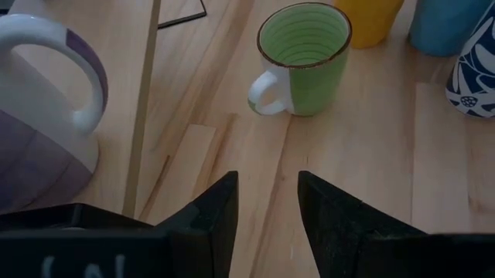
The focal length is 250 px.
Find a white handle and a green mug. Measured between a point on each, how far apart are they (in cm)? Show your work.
White handle: at (26, 29), depth ~ 9.6 cm
Green mug: at (305, 34), depth ~ 26.6 cm
Gap across the image ~ 16.2 cm
Depth gap = 26.6 - 9.6 = 17.0 cm
Distance = sqrt(gap across the image**2 + depth gap**2) = sqrt(16.2**2 + 17.0**2) = 23.5 cm
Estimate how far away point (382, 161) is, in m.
0.267
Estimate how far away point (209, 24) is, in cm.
43.3
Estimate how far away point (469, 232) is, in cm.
22.3
